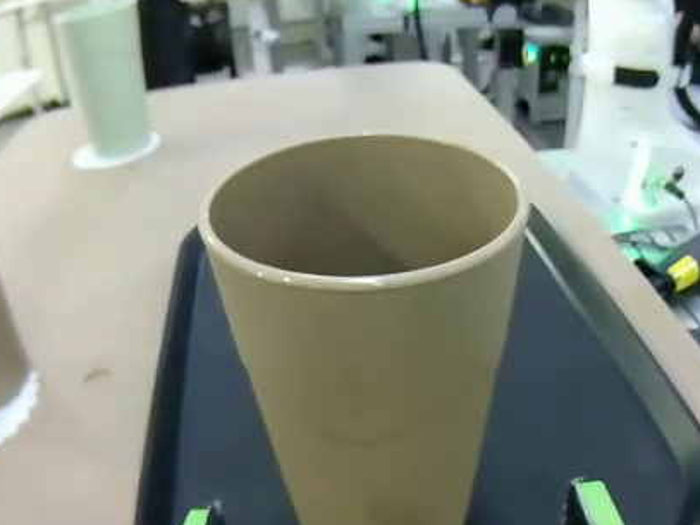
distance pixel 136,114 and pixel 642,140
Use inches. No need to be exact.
23 inches.
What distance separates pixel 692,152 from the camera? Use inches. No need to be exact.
29 inches.
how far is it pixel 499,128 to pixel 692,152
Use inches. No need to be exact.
13 inches.
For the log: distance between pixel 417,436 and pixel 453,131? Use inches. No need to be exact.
19 inches.
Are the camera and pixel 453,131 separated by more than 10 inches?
Yes.
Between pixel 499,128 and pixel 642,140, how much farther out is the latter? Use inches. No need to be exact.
4 inches.
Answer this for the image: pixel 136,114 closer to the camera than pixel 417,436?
No.
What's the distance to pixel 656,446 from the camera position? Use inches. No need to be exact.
10 inches.
